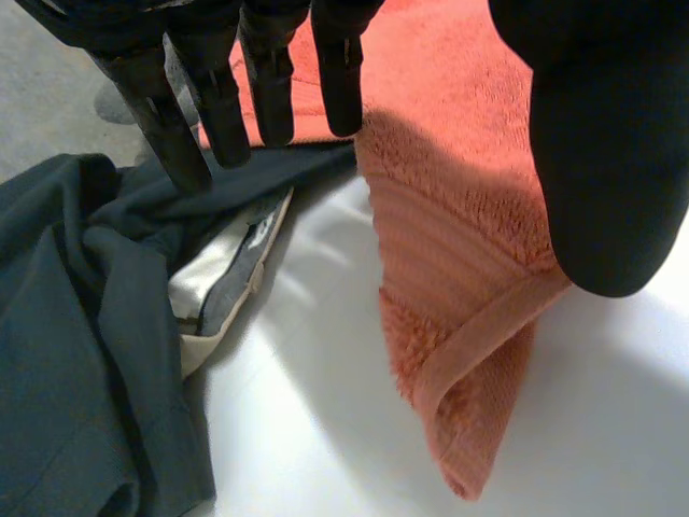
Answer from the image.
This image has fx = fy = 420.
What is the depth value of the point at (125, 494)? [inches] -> 5.6 inches
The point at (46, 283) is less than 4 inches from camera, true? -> Nope
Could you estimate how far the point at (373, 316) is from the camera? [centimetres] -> 16.7 centimetres
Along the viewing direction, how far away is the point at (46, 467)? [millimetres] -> 145 millimetres
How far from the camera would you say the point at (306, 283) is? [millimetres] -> 192 millimetres
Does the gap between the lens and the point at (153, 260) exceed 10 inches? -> Nope
